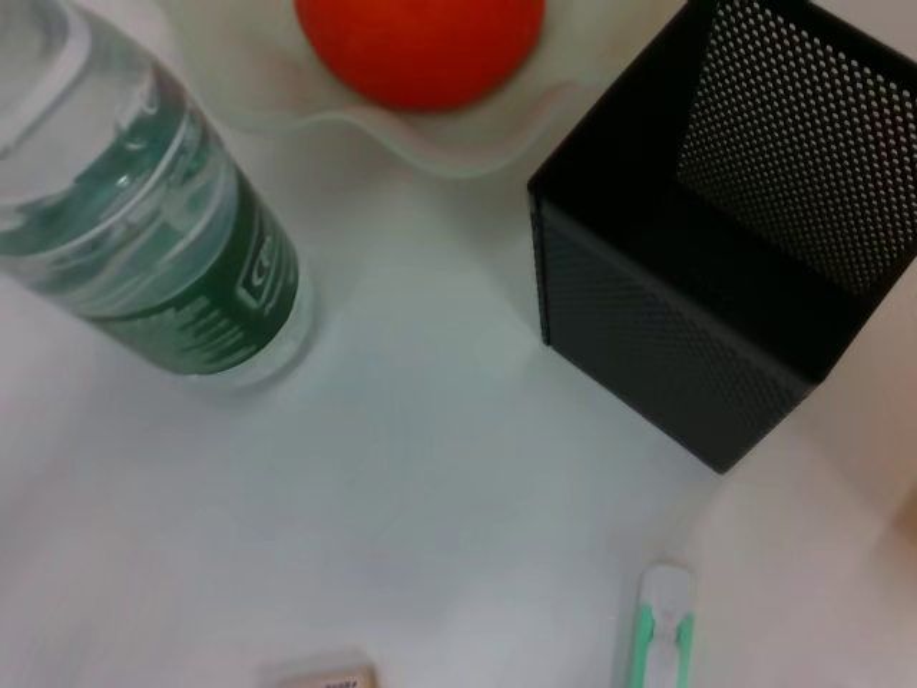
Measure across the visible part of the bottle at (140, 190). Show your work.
True span ≈ 6.0 cm
Edge pixels: (69, 312), (194, 100)
Span in pixels = √((194 - 69)² + (312 - 100)²) = 246 px
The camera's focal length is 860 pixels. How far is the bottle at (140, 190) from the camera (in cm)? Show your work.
Depth = focal length · true span / span in pixels = 860 · 6.0 / 246 = 21.0 cm
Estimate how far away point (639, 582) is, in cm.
26.1
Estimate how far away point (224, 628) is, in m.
0.27
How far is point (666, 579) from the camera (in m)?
0.26
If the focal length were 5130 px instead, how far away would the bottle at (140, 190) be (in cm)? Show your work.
Depth = focal length · true span / span in pixels = 5130 · 6.0 / 246 = 125.1 cm
